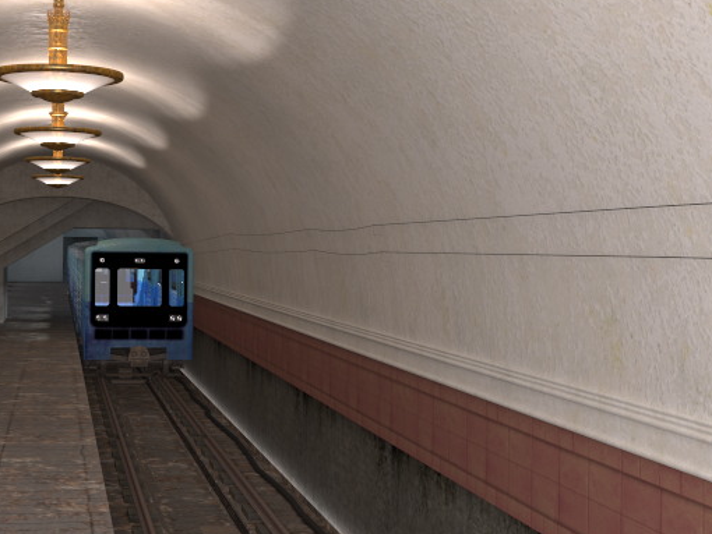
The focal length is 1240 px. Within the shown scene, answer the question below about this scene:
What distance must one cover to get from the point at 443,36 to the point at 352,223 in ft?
15.2

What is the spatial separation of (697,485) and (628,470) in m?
0.67

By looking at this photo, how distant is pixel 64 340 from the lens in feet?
81.5

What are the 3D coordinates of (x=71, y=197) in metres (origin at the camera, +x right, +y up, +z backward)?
(-6.62, 1.63, -28.40)

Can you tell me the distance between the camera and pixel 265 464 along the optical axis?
17.0 meters

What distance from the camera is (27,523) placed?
8.55 meters

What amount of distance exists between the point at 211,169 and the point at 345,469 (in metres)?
6.06

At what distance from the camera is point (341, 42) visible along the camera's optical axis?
8.29 m

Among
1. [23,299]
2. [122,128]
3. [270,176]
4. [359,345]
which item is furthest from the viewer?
[23,299]

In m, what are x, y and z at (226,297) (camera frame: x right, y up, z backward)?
(-2.18, -0.52, -20.80)

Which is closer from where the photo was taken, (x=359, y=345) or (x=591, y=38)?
(x=591, y=38)

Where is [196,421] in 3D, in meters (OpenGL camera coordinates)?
(-2.54, -2.47, -19.57)

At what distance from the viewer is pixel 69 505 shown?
30.2 feet

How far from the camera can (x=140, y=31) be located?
11133mm

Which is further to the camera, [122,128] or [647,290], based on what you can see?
[122,128]

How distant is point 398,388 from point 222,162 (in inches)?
254

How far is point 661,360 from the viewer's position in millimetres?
6045

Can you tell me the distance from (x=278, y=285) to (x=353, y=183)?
17.8 ft

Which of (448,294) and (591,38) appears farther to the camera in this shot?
(448,294)

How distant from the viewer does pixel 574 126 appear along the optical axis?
20.3ft

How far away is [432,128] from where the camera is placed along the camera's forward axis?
318 inches

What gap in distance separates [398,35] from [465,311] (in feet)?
7.34

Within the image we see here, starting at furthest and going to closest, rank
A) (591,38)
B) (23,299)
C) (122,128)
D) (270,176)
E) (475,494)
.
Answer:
1. (23,299)
2. (122,128)
3. (270,176)
4. (475,494)
5. (591,38)
